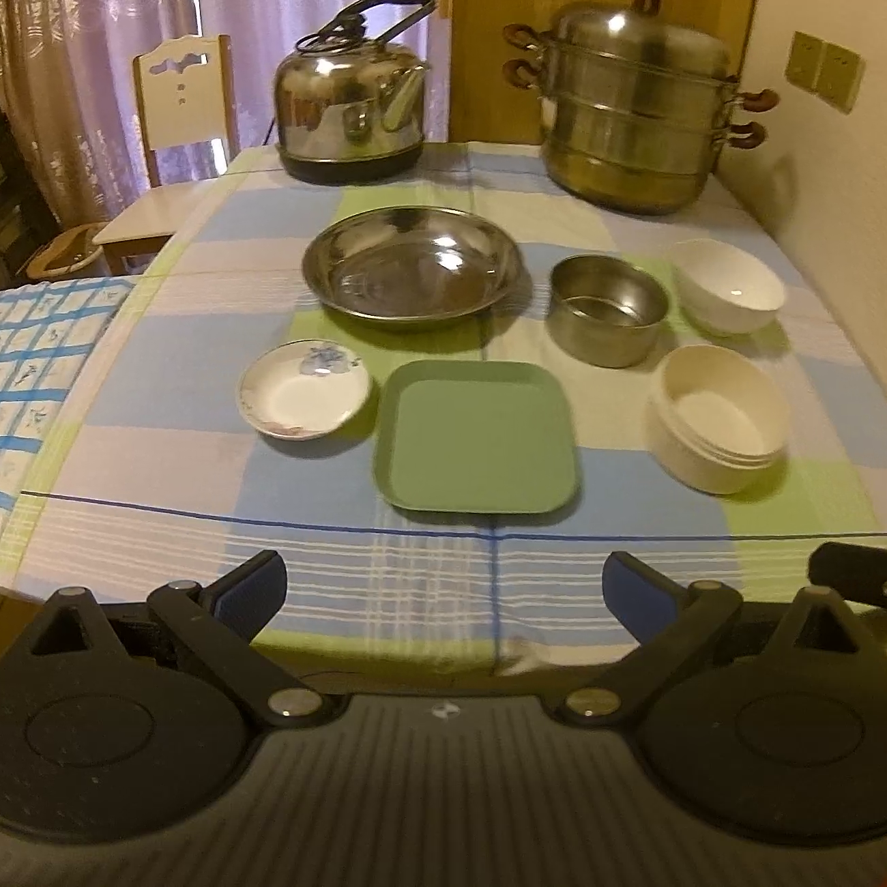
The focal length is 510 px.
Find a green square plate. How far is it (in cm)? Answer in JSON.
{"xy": [471, 435], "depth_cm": 36.9}
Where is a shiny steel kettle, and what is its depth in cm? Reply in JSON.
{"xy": [349, 93], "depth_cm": 54.6}
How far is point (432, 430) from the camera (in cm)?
37.2
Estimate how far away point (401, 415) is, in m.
0.381
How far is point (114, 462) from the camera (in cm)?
34.4
